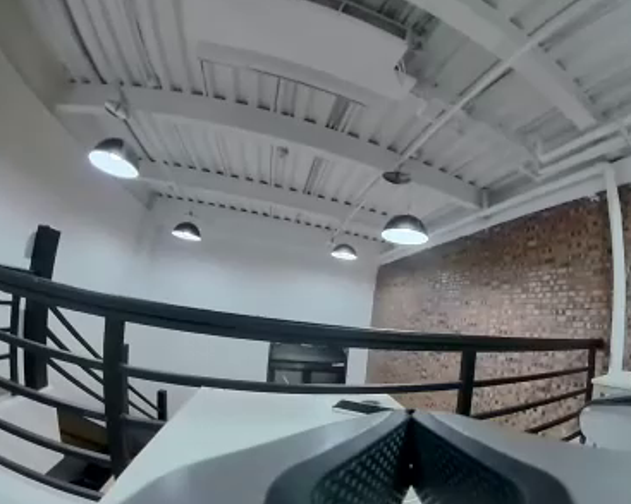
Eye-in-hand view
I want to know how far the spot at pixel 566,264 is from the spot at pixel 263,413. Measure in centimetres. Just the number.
272.1
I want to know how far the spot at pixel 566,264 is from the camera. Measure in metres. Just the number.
1.687
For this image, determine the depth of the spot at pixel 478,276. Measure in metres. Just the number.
2.934
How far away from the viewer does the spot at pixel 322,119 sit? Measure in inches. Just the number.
110.8
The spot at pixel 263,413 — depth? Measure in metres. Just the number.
0.603
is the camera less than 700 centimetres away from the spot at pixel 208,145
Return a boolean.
true
